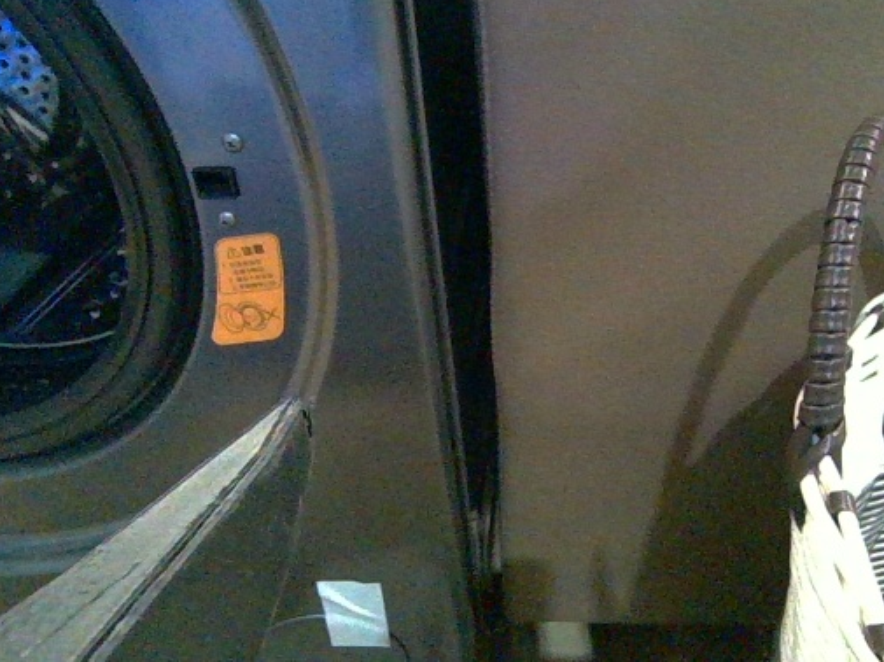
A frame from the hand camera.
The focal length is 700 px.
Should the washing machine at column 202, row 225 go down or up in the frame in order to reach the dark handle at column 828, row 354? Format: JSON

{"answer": "down"}

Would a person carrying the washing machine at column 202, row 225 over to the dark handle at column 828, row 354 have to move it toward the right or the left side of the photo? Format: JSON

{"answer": "right"}

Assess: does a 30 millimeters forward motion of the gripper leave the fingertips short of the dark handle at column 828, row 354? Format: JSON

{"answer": true}

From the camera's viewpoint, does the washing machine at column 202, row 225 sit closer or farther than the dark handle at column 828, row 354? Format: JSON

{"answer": "farther"}

